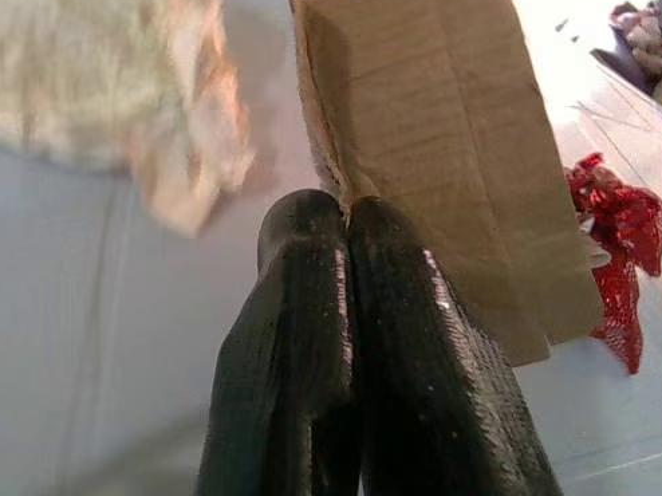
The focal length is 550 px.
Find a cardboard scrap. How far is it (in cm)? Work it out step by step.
Location: (425, 114)
Edge pixels: (315, 157), (539, 91)
Span in the image = √((539 - 315)² + (157 - 91)²) = 234 px
Physical span ≈ 5.1 cm
Distance = focal length · physical span / span in the image = 550 · 5.1 / 234 = 12.0 cm
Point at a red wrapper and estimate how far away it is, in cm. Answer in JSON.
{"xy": [631, 228], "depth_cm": 21.9}
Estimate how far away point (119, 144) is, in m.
0.16
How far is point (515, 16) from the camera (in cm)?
12.2
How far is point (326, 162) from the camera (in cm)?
11.9
